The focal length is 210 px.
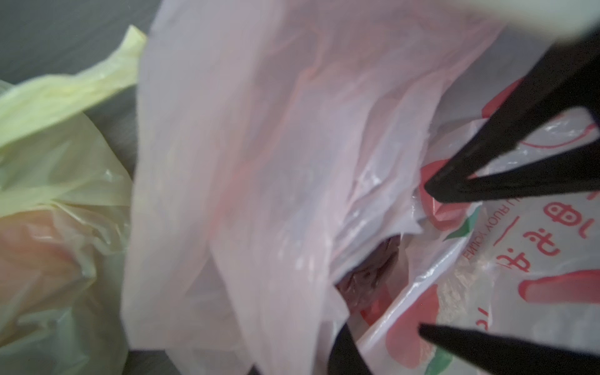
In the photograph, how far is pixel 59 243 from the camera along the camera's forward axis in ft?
0.431

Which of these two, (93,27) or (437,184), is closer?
(437,184)

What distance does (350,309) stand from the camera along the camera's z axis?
0.509 ft

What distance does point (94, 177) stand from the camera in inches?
5.82

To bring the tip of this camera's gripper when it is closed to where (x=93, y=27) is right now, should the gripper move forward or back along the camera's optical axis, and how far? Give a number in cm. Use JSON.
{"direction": "forward", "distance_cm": 11.5}

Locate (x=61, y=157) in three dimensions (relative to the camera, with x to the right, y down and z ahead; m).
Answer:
(-0.158, -0.015, 0.137)

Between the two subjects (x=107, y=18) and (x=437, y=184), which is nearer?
(x=437, y=184)

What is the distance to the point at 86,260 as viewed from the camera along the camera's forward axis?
14.3cm

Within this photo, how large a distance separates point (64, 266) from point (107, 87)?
0.398 feet

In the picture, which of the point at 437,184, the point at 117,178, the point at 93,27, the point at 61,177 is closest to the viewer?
the point at 437,184

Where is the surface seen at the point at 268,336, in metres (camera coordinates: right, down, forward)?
(-0.011, 0.047, 0.068)

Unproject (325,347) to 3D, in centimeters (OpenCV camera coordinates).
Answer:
(0.8, 5.6, 7.6)

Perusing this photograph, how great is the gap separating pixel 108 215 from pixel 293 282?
0.153 meters

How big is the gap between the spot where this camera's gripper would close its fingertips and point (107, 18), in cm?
30.7

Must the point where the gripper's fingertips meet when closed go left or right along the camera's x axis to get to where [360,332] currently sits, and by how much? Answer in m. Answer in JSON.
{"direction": "right", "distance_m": 0.041}

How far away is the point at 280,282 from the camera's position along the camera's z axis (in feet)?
0.278

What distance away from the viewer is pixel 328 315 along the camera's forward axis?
0.077 metres

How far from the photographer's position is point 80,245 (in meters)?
0.138

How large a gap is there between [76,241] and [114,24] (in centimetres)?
20.2

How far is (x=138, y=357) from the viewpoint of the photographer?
16.1 centimetres

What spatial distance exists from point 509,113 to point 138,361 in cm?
26.1

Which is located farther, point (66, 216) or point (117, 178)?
point (117, 178)

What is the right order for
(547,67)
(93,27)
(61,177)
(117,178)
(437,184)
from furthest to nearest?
(93,27) > (117,178) > (61,177) > (437,184) > (547,67)

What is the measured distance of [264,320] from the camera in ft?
0.268

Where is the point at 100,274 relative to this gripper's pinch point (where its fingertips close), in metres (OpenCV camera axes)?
(-0.145, 0.012, 0.055)

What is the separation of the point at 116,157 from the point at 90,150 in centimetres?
2.0

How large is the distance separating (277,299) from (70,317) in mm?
146
